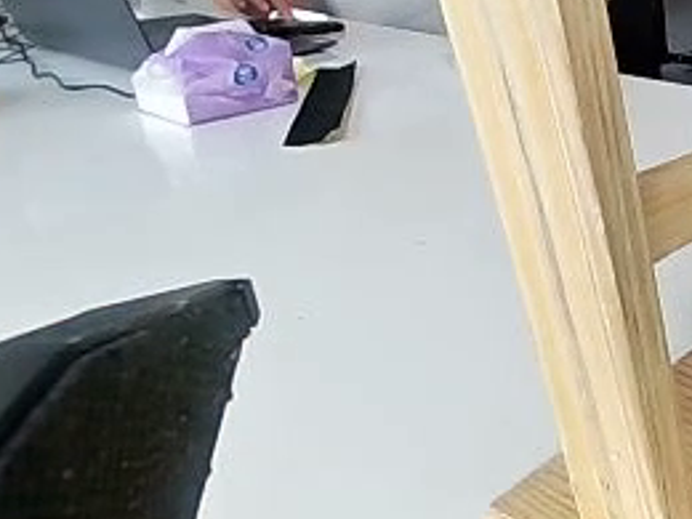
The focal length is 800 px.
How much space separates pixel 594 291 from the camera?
0.19 meters

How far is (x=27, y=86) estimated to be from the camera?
2.954ft

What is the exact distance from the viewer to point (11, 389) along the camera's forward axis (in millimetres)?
70

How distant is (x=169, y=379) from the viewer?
84 millimetres

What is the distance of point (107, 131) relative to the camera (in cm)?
75.3

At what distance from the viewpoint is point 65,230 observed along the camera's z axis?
56.6 cm

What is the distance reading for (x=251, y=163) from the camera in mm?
658

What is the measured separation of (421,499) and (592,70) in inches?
7.74

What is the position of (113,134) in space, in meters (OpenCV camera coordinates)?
(-0.189, -0.106, 0.744)

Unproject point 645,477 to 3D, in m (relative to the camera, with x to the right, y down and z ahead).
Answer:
(0.081, 0.060, 0.209)

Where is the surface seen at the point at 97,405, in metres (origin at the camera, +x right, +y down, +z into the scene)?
(-0.020, 0.012, 0.073)

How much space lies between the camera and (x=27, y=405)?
2.68 inches

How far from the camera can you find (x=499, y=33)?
16.9cm
